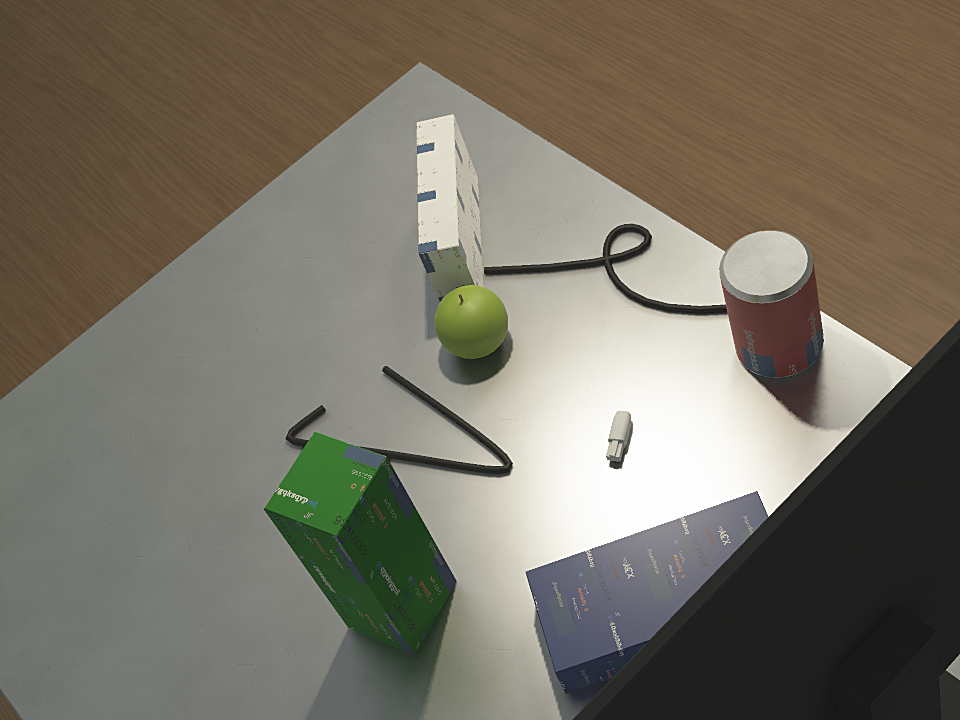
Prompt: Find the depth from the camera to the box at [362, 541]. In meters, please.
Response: 1.10 m

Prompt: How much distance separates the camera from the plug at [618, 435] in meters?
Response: 1.27 m

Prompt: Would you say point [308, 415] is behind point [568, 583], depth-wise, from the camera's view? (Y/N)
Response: Y

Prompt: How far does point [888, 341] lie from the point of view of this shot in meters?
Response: 2.04 m

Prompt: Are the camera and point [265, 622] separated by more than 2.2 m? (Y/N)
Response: N

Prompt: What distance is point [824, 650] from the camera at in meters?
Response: 0.79 m

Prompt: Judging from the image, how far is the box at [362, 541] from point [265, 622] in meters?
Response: 0.21 m

